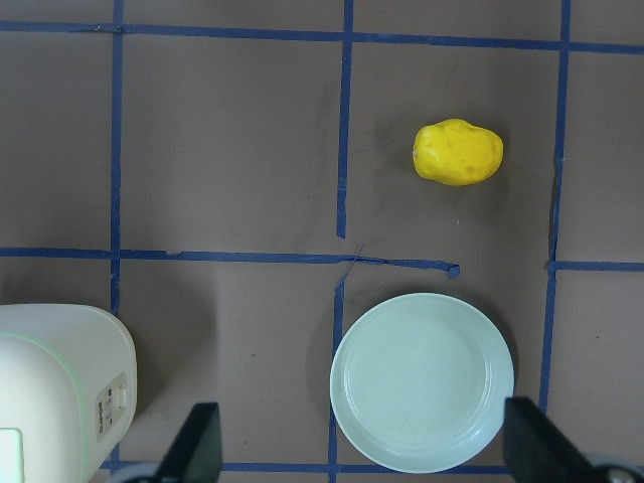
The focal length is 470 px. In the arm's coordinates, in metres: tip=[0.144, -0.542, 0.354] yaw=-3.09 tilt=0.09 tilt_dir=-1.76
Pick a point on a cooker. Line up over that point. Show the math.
Cooker: at (56, 393)
Spot straight below the gripper: (330, 291)
Error right in the picture ≈ -0.210 m
Error up in the picture ≈ -0.052 m
Picture right, in the arm's axes = (cos(yaw), sin(yaw)) = (cos(-3.09), sin(-3.09)) = (-0.999, -0.052)
Picture up, in the arm's axes = (-sin(yaw), cos(yaw)) = (0.052, -0.999)
Move = error right × picture right + error up × picture up = -0.210 × (-0.999, -0.052) + (-0.052) × (0.052, -0.999) = (0.207, 0.063) m
Goal = tip + move = (0.144, -0.542) + (0.207, 0.063) = (0.351, -0.479) m
Length of the move = √(0.207² + 0.063²) = 0.216 m
Lined up before moving (within 0.02 m)? 0.216 ≥ 0.02, so no
